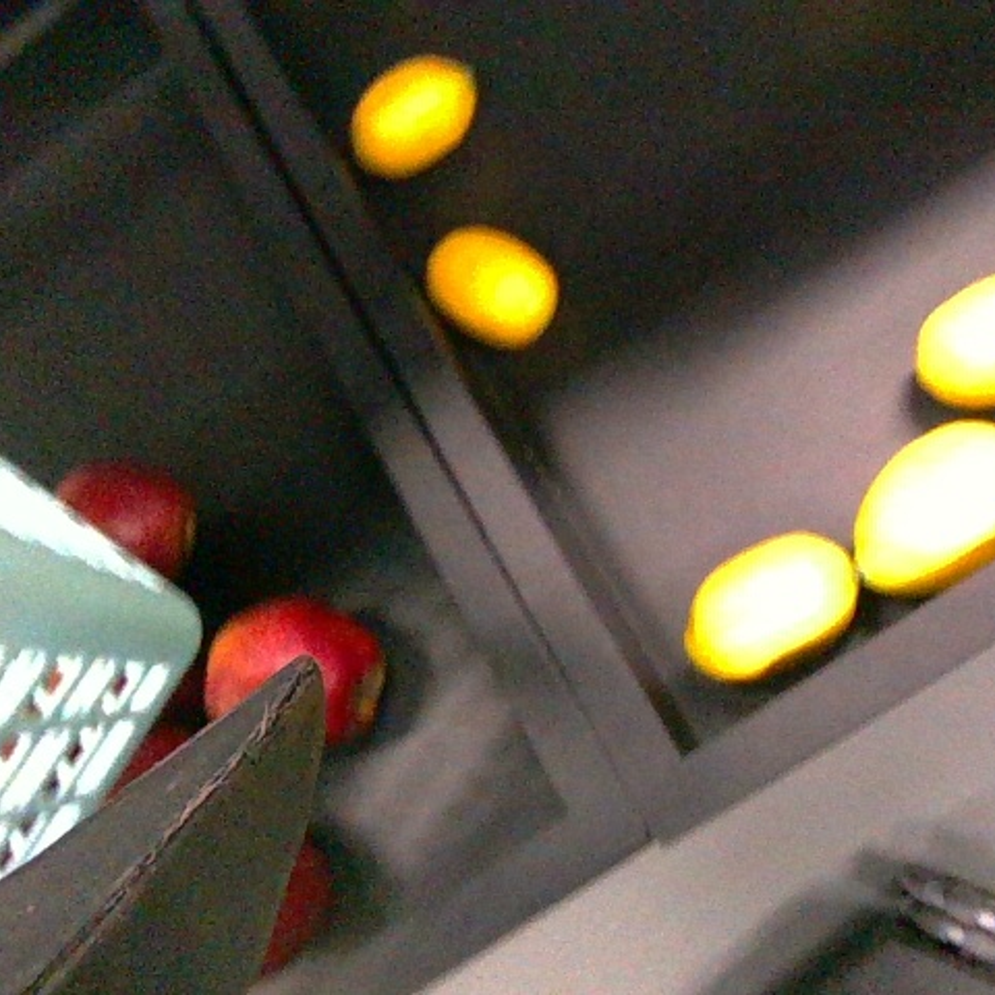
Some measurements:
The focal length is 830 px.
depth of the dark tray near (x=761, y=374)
Looking through the camera, the dark tray near (x=761, y=374) is about 436 mm away.
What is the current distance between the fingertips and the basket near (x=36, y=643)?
The basket near (x=36, y=643) sits 216 mm from the gripper's fingertips.
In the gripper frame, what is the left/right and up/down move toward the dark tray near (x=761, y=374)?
In the end effector's frame, pointing the fingers straight at the dark tray near (x=761, y=374) calls for a shift of 78 mm to the right and 88 mm down.
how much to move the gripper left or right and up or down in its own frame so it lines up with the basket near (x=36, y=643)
To line the gripper up with the basket near (x=36, y=643) in its own frame, it should move 169 mm to the left and 82 mm down.
